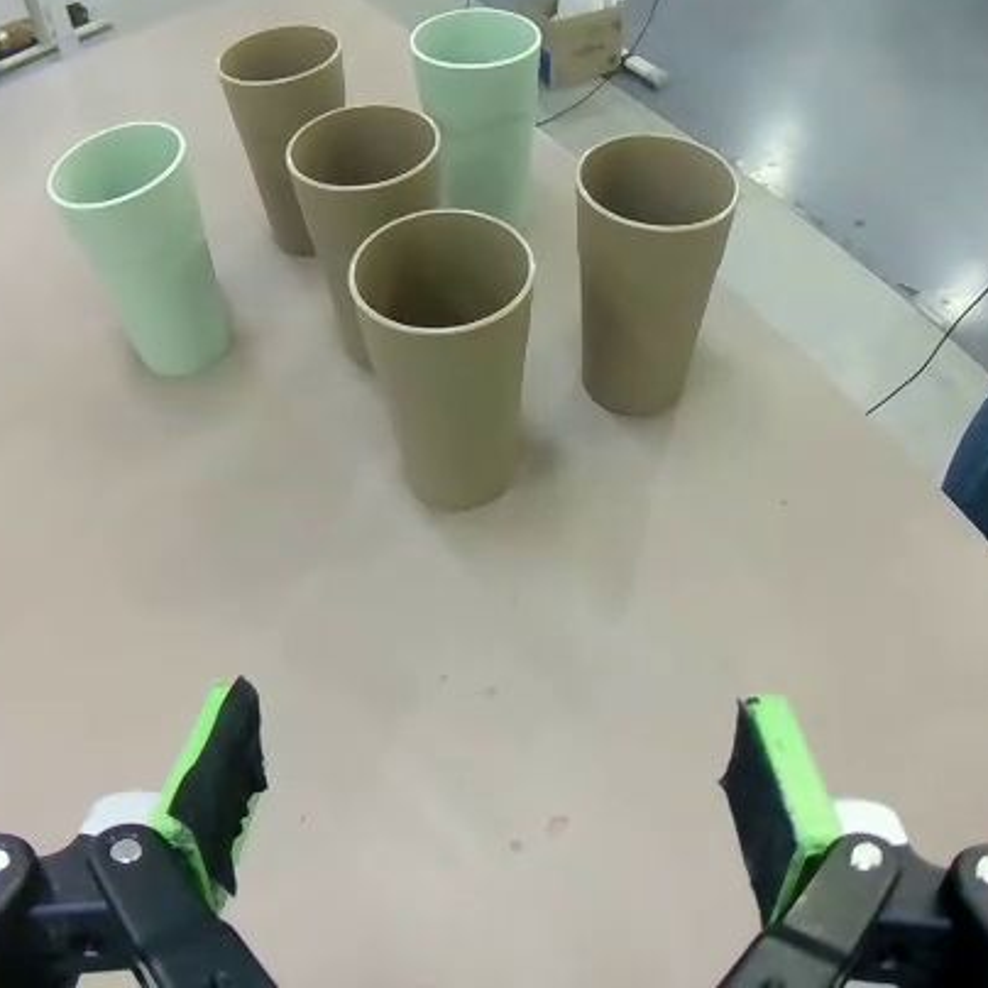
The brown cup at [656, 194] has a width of 7 cm.
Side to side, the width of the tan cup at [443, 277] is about 7 cm.
